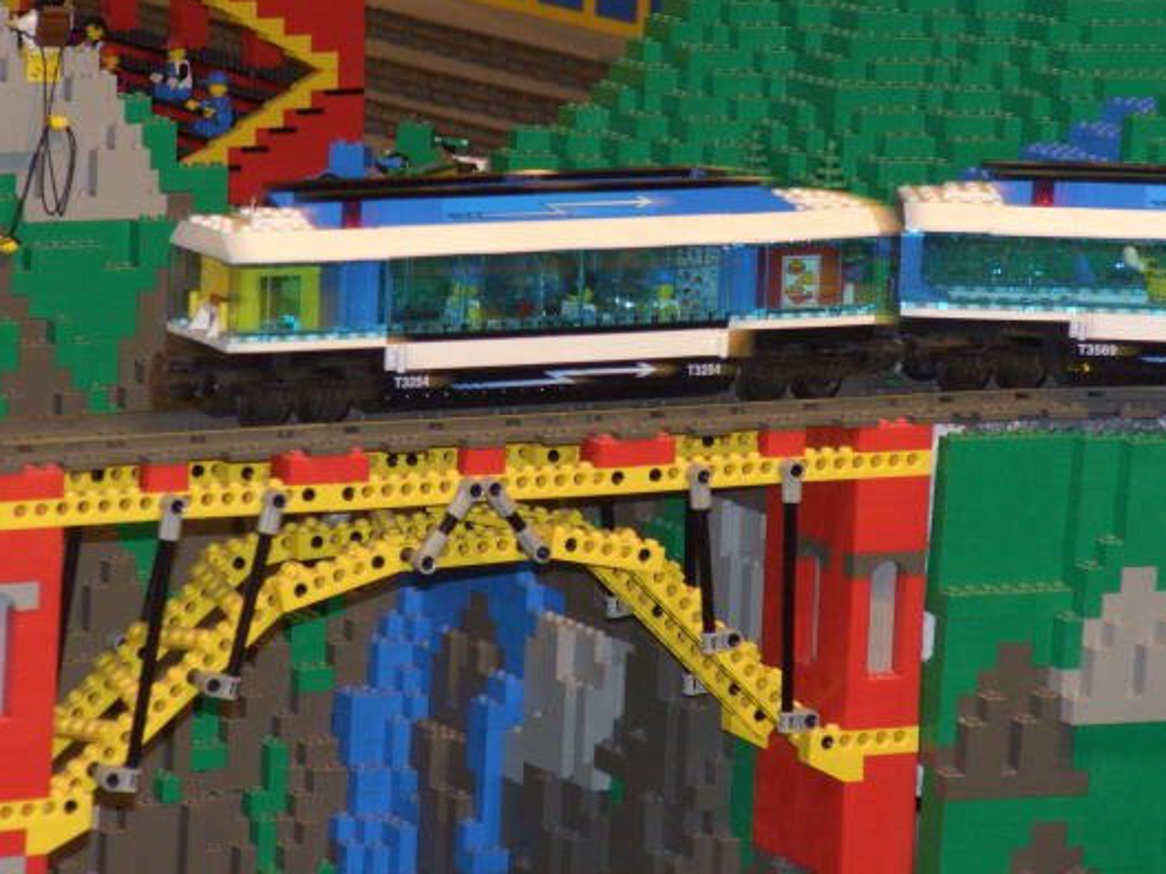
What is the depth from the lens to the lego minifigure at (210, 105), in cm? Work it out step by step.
Edges: (221, 71), (205, 140)
True size across the line of sight ≈ 3.8 cm
Apparent size = √((221 − 205)² + (140 − 71)²) = 71 px
Focal length ≈ 6560 px
Distance = focal length × true size / apparent size = 6560 × 3.8 / 71 = 351.1 cm
